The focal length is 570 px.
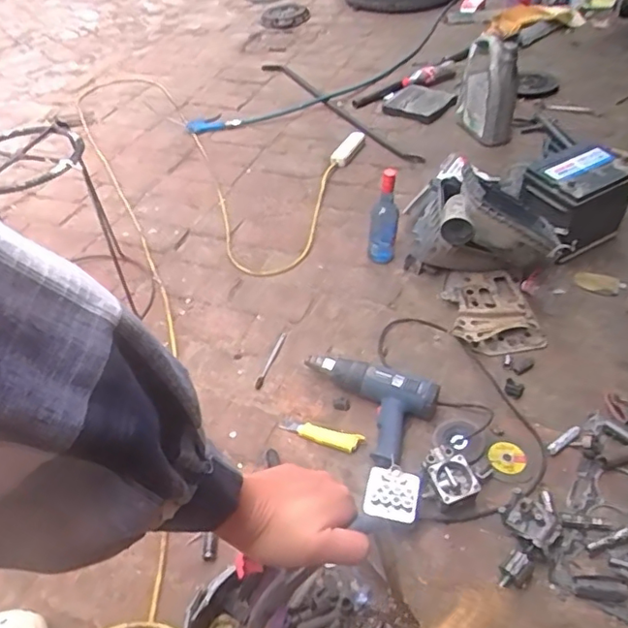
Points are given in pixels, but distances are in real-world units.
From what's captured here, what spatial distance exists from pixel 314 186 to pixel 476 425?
0.95m

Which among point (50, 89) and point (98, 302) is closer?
point (98, 302)

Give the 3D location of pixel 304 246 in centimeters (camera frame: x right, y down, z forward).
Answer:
(-2.5, -18.5, 156.4)

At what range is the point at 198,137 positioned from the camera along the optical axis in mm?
1905

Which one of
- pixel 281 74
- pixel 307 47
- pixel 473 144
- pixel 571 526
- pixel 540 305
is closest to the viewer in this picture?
pixel 571 526

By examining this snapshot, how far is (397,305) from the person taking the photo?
1383 millimetres

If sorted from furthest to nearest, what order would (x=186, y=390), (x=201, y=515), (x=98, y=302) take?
1. (x=201, y=515)
2. (x=186, y=390)
3. (x=98, y=302)

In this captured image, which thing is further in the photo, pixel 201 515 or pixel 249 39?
pixel 249 39

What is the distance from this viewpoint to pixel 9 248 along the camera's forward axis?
0.23m

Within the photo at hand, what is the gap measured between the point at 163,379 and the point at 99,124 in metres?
2.03

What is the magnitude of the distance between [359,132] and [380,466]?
1246 millimetres

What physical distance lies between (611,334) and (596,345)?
0.06m

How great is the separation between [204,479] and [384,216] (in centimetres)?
118.2

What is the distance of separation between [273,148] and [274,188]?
231 millimetres

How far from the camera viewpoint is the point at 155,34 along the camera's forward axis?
2.53 meters

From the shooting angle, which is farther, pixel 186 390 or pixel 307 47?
pixel 307 47

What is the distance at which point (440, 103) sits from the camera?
215.7cm

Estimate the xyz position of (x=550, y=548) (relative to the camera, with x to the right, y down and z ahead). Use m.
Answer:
(0.378, 0.374, 0.909)

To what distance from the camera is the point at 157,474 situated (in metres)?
0.28

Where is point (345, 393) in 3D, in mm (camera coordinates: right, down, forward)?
(65, 164, 1168)

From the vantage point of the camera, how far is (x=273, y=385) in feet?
3.97

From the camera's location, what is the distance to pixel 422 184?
5.680 feet

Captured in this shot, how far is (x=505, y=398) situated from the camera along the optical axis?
115.4cm
